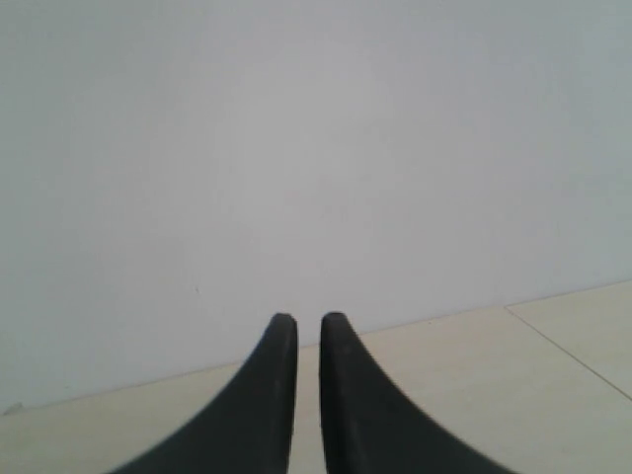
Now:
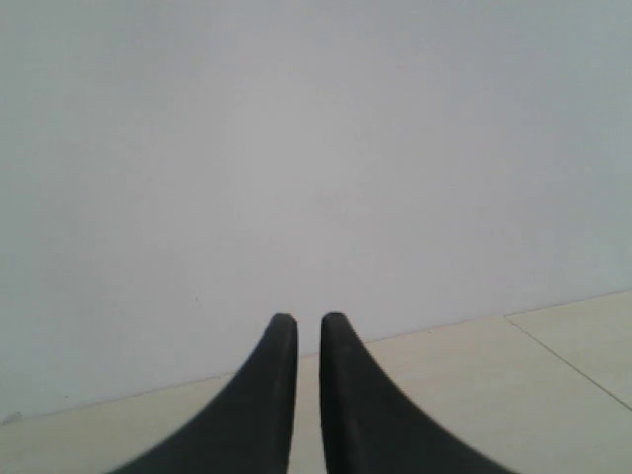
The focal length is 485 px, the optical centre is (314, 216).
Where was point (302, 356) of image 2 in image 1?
[303, 347]
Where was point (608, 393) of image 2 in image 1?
[609, 383]
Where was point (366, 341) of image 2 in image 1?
[367, 331]
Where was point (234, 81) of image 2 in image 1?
[233, 70]
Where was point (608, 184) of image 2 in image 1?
[610, 174]
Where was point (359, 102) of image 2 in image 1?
[360, 91]
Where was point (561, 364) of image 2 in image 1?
[561, 355]
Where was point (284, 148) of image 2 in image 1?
[284, 138]
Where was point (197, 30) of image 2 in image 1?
[195, 18]
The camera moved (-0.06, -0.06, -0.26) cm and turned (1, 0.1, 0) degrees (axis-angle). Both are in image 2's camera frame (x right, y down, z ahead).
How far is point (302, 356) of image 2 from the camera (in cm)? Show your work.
Match in image 1: (303, 347)
Lens distortion: small
With the camera's turn undone = (303, 347) rotated by (-1, -0.1, 0) degrees = (302, 356)
Parallax in x = 302 - 302 = 0 px, too small to triangulate
Depth by eye ≈ 59.4 cm
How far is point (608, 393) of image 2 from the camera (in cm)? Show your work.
Match in image 1: (609, 383)
Lens distortion: small
With the camera's turn undone = (609, 383) rotated by (-1, -0.1, 0) degrees = (610, 392)
Parallax in x = 610 - 608 = 2 px, too small to triangulate
Depth by eye ≈ 47.7 cm
